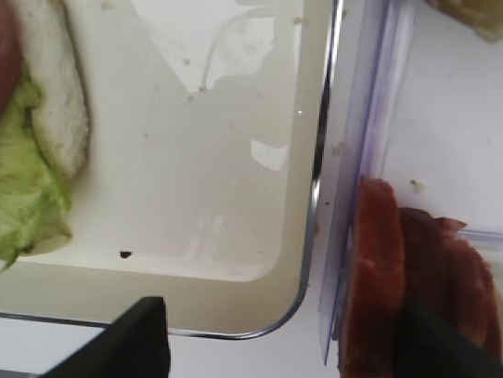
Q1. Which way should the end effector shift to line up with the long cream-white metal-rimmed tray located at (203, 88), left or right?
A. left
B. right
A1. A.

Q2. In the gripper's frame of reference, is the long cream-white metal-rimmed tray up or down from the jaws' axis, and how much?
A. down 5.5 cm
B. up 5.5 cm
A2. B.

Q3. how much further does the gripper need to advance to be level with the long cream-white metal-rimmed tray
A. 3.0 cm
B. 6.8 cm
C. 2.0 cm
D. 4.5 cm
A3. B.

